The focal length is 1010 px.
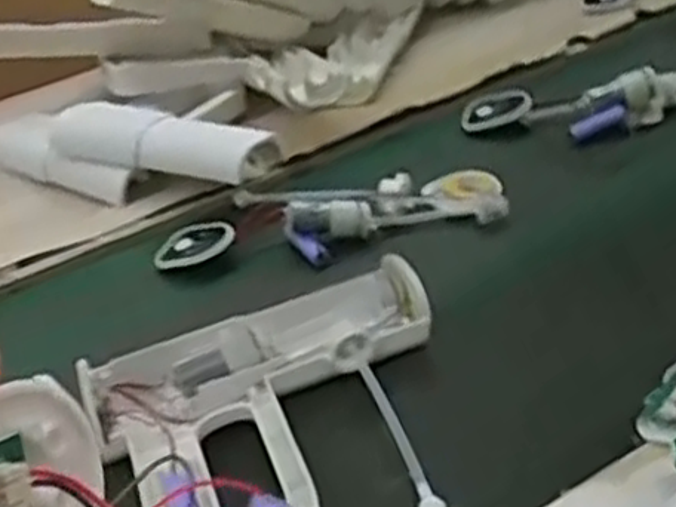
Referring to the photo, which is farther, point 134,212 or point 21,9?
point 21,9

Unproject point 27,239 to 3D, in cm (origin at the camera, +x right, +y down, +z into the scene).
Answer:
(-24.4, -1.1, 80.0)

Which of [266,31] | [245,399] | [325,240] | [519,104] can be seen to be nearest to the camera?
[245,399]

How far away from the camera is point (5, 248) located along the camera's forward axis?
31.37 inches

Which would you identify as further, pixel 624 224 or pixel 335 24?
pixel 335 24

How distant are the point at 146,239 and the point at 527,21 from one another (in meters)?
0.470

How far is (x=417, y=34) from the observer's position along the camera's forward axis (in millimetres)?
1018

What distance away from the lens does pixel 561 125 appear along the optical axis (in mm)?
827

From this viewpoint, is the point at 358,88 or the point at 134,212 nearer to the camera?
the point at 134,212

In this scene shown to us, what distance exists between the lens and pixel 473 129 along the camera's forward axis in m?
0.839

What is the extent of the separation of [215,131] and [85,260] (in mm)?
141

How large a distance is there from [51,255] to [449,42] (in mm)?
448

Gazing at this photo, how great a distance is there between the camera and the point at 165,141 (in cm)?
80.0

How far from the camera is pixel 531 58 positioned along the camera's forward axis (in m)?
0.896

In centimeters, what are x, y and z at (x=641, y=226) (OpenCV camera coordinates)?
(23.5, -2.1, 77.9)

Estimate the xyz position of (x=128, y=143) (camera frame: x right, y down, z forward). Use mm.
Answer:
(-167, -88, 809)

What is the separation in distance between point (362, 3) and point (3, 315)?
1.591 ft

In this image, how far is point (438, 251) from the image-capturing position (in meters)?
0.743

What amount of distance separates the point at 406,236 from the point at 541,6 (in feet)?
1.330

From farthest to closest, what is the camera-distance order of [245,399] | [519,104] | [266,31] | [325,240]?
1. [266,31]
2. [519,104]
3. [325,240]
4. [245,399]

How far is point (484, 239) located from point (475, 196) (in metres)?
0.034

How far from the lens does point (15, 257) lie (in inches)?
30.50

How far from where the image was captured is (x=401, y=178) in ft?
2.486
